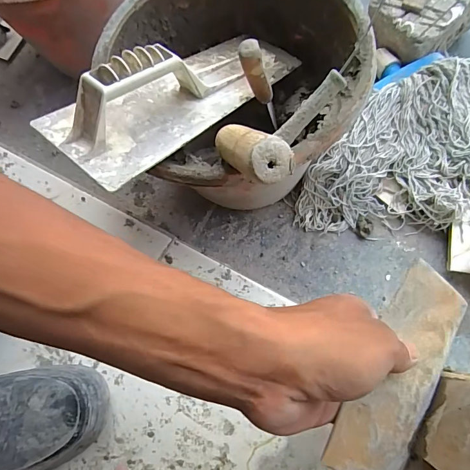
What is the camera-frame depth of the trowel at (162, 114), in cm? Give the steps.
Edge pixels: (83, 170), (267, 43)
True size parallel to the image plane ≈ 22.2 cm
Size in the image = √((267 − 83)² + (170 − 43)²) = 224 px
Focal length ≈ 370 px
Distance = focal length × true size ÷ size in the image = 370 × 22.2 ÷ 224 = 36.7 cm
